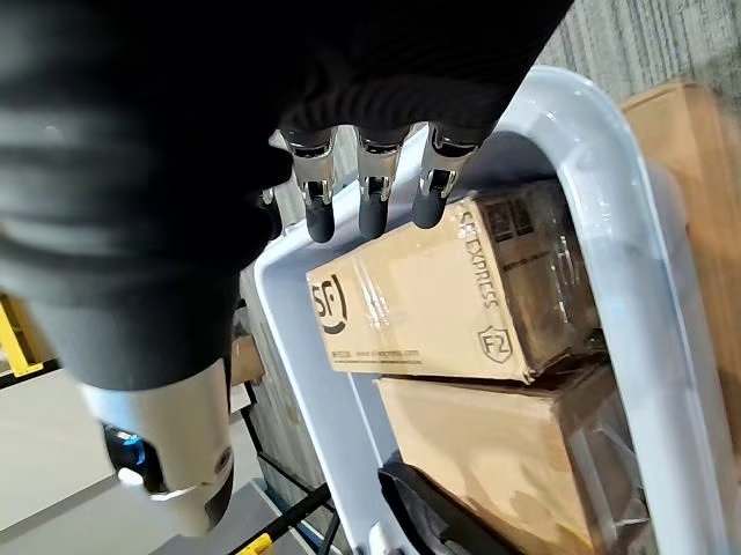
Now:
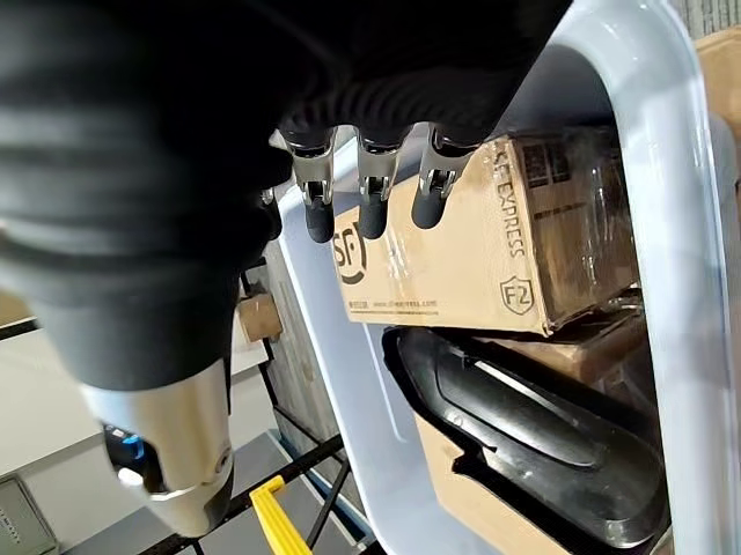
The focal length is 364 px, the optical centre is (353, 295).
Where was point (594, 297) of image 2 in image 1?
[569, 340]
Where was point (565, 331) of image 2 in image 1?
[544, 378]
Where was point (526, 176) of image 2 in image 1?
[491, 232]
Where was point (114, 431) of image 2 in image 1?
on the gripper
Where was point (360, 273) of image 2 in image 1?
[342, 323]
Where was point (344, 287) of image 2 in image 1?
[326, 337]
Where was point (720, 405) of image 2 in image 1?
[698, 452]
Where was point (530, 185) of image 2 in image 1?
[496, 240]
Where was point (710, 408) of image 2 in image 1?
[689, 456]
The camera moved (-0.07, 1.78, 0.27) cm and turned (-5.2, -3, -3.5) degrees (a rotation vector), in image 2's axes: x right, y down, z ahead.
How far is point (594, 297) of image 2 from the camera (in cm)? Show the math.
Match in image 1: (569, 340)
Lens distortion: small
Corrected for the turn = (569, 340) rotated by (5.2, 3, 3.5) degrees = (591, 322)
Disparity in y = 322 − 297 = 25 px
Pixels from centre = 322 − 295 = 27 px
Depth = (focal length × move down − pixels from centre × move ahead) / disparity = (364 × 1.78 − 27 × 0.27) / 25 = (647.92 − 7.29) / 25 = 640.63 / 25 = 25.6 cm
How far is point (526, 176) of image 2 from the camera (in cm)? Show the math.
Match in image 1: (491, 232)
Lens distortion: small
Corrected for the turn = (491, 232) rotated by (5.2, 3, 3.5) degrees = (521, 205)
Disparity in y = 205 − 176 = 29 px
Pixels from centre = 205 − 295 = -90 px
Depth = (focal length × move down − pixels from centre × move ahead) / disparity = (364 × 1.78 − (-90) × 0.27) / 29 = (647.92 − (-24.3)) / 29 = 672.22 / 29 = 23.2 cm
